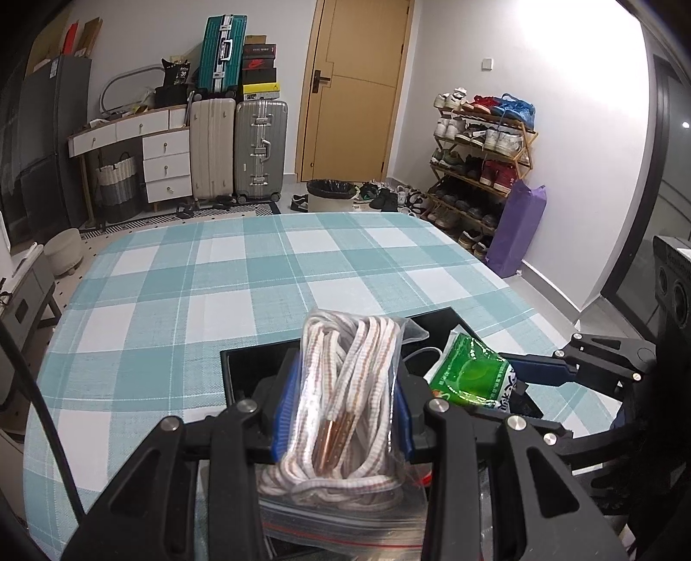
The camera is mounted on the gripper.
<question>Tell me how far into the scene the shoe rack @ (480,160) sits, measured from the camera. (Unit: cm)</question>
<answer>The camera sees the shoe rack @ (480,160) at a depth of 136.0 centimetres.</answer>
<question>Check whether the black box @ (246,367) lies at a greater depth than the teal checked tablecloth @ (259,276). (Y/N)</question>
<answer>N</answer>
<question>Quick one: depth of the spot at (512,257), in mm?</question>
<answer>The spot at (512,257) appears at a camera distance of 1268 millimetres.</answer>
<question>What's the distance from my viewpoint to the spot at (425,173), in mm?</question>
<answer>The range from the camera to the spot at (425,173) is 2081 millimetres.</answer>
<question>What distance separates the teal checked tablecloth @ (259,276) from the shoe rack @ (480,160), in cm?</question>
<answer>Straight-line distance, the teal checked tablecloth @ (259,276) to the shoe rack @ (480,160): 160.5 centimetres.</answer>
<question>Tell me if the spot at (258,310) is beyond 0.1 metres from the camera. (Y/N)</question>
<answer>Y</answer>
